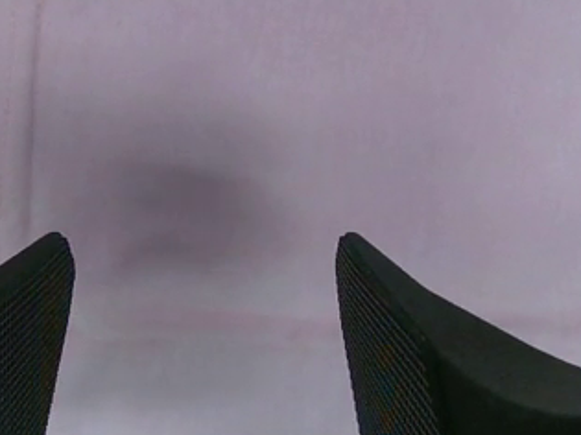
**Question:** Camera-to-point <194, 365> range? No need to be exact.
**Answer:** 8 in.

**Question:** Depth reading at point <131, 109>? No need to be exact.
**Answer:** 7 in.

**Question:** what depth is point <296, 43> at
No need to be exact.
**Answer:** 7 in.

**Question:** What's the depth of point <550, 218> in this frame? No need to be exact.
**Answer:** 8 in.

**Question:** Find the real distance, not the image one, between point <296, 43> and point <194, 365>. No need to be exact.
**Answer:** 4 in.

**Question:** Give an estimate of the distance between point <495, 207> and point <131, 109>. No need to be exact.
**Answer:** 4 in.

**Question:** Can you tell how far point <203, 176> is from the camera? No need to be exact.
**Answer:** 7 in.

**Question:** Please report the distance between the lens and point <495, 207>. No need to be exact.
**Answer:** 8 in.

